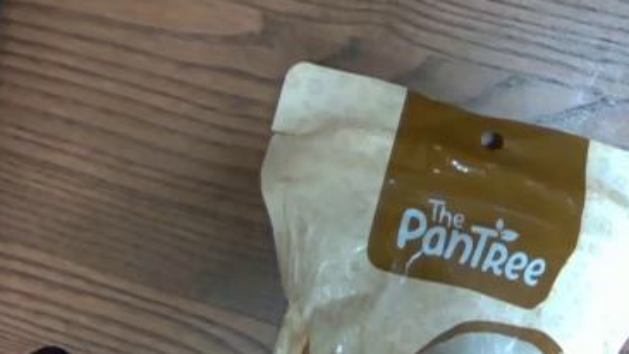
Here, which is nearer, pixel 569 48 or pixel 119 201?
pixel 569 48

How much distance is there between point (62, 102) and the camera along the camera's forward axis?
24.2 centimetres

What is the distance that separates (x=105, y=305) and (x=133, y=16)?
0.124 metres

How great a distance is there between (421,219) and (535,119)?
0.064m

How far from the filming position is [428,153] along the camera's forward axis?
18.9 cm

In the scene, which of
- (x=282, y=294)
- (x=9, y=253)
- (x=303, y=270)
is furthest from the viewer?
(x=9, y=253)

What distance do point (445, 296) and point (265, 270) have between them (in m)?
0.080

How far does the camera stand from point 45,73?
0.242m

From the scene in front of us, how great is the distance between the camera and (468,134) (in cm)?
19.4

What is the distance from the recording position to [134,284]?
0.244m

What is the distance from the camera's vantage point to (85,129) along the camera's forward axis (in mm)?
241

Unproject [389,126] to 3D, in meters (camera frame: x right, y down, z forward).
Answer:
(0.026, -0.018, 0.194)

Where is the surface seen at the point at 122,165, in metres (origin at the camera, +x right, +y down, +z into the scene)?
(-0.080, -0.005, 0.239)

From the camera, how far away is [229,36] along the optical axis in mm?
225

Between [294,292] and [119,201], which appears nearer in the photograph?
[294,292]

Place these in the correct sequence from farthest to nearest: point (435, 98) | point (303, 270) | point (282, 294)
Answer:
1. point (282, 294)
2. point (435, 98)
3. point (303, 270)

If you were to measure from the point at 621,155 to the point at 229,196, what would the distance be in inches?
5.98

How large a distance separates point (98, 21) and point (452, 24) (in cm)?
14.3

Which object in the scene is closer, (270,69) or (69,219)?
(270,69)

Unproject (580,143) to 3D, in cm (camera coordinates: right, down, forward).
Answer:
(9.6, -1.2, 19.7)

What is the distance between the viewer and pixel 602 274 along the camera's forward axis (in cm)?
18.9

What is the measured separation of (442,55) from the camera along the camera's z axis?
8.26 inches
